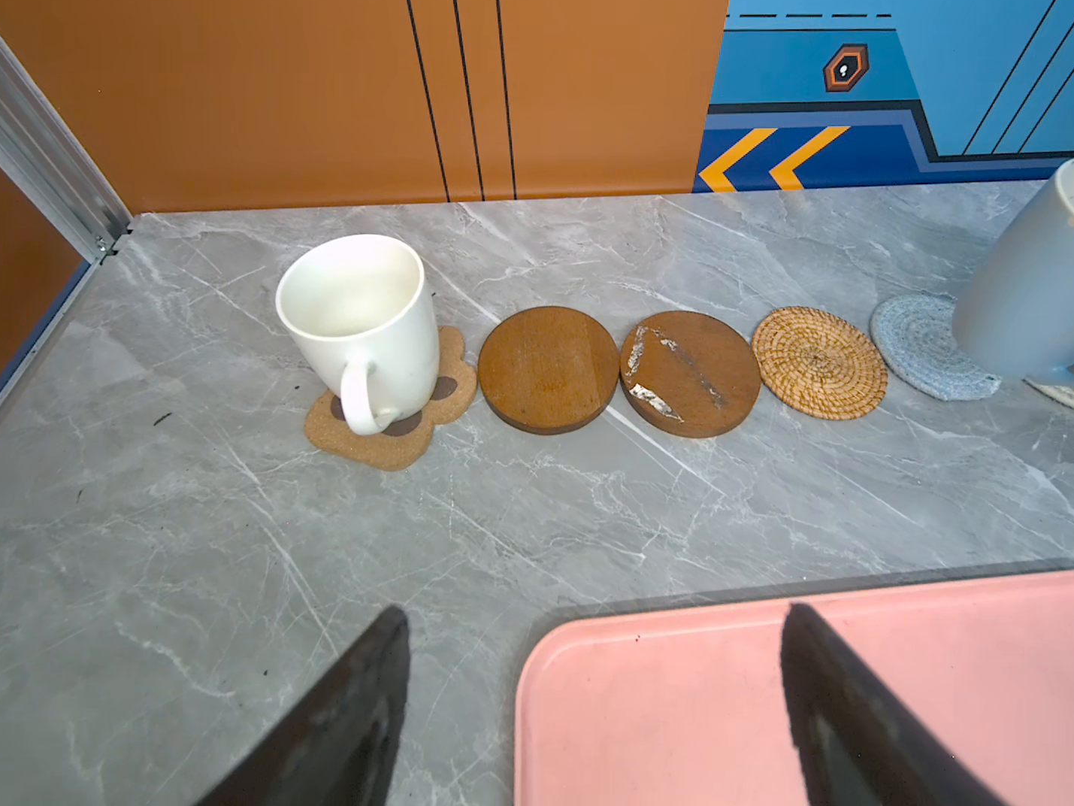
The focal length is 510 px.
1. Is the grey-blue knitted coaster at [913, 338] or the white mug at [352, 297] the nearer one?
the white mug
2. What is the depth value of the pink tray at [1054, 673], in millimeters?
283 mm
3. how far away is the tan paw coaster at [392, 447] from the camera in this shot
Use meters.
0.348 m
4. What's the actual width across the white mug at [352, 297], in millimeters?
74 mm
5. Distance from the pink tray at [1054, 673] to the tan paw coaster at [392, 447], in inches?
16.3 in
